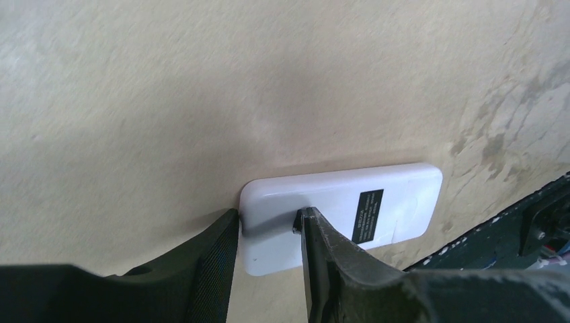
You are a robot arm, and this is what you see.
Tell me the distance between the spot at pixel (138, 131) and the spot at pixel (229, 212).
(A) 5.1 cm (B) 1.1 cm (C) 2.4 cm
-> (A)
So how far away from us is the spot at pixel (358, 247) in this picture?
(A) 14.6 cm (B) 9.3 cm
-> (B)
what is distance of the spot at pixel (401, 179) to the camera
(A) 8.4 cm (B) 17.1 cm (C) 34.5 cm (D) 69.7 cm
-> (B)
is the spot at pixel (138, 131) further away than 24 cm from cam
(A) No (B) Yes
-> (A)
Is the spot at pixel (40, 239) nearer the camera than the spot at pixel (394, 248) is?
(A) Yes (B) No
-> (A)
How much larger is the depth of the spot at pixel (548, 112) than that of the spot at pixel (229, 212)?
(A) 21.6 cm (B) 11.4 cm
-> (B)
